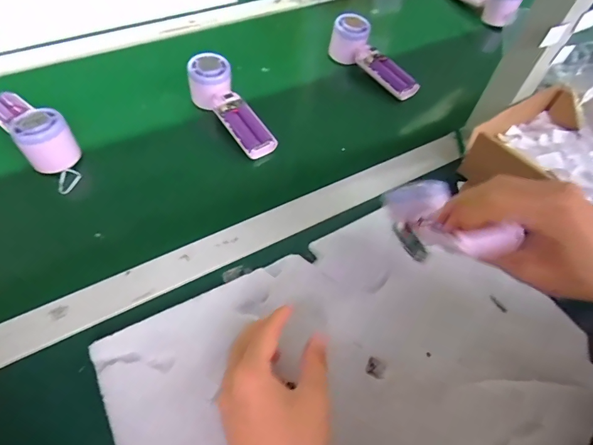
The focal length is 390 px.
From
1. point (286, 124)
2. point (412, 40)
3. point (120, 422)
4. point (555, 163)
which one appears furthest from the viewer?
point (412, 40)

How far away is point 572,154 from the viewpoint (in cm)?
48.8

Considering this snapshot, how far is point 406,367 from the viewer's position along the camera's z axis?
348 mm

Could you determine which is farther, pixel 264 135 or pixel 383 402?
pixel 264 135

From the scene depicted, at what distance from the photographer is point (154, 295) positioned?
0.375 metres

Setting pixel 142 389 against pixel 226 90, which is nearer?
pixel 142 389

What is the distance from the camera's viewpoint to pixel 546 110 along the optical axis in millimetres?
547

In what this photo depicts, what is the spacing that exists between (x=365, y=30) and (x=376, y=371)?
1.628 ft

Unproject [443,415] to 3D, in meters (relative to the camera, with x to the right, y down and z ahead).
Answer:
(0.121, 0.160, 0.324)

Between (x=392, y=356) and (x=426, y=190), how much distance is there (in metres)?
0.154

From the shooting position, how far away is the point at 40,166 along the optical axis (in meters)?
0.435

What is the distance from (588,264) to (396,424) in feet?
0.604

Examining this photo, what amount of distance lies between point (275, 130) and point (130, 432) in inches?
18.72

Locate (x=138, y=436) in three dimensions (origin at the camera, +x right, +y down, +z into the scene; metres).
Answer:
(-0.121, 0.164, 0.293)

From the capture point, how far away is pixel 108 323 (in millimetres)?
355

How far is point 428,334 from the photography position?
0.363 m

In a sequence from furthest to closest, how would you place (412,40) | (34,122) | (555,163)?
1. (412,40)
2. (555,163)
3. (34,122)

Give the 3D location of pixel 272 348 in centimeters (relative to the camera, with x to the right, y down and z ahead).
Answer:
(-1.8, 9.0, 27.6)

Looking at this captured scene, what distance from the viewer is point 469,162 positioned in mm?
464

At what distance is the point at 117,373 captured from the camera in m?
0.316

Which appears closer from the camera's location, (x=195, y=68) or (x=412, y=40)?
(x=195, y=68)

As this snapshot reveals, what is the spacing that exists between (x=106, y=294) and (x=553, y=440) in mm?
403

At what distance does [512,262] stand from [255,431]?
0.202 meters
